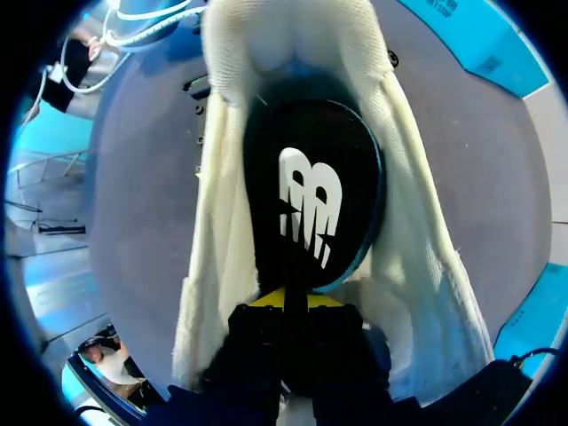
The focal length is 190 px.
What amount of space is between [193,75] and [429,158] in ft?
0.830

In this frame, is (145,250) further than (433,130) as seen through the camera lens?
Yes

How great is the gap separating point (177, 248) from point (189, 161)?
0.261ft

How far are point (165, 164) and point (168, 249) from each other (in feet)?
0.267

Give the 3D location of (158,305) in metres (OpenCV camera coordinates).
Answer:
(-0.152, 0.096, 0.148)

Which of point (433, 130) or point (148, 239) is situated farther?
point (148, 239)

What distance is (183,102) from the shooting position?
0.460 feet

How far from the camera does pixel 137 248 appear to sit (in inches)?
5.82

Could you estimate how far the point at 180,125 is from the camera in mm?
140

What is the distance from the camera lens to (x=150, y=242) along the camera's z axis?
0.478 ft

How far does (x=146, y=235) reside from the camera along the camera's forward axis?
0.479 ft

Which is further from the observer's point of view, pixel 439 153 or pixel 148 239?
pixel 148 239

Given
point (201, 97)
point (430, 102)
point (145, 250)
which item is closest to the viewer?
point (201, 97)

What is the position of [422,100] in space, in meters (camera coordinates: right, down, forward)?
(0.123, -0.114, 0.123)

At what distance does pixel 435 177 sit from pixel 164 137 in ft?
0.849

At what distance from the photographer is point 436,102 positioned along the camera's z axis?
0.122 metres

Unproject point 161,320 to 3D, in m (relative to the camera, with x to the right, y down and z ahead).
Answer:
(-0.156, 0.118, 0.148)

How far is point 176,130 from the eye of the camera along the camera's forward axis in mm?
141

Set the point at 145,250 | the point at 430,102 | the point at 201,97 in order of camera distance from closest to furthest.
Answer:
the point at 201,97 < the point at 430,102 < the point at 145,250

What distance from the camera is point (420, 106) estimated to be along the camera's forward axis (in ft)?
0.406

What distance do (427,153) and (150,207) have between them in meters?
0.263

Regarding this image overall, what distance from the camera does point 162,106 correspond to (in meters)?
0.142
